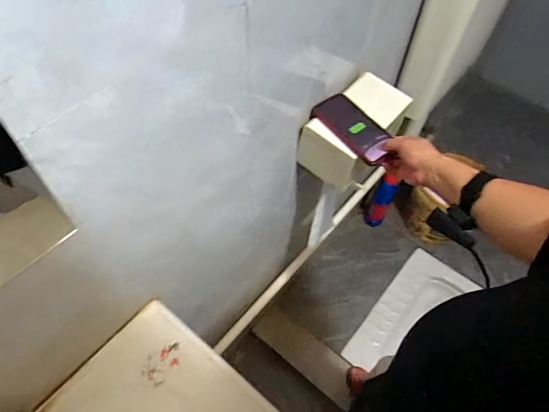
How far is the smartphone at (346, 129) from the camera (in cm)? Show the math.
Opposite edges: (321, 101), (390, 157)
Real span parallel to the image plane ≈ 16.6 cm
Span in the image = √((390 − 321)² + (157 − 101)²) = 89 px
Focal length ≈ 430 px
Depth = focal length × real span / span in the image = 430 × 16.6 / 89 = 80.2 cm
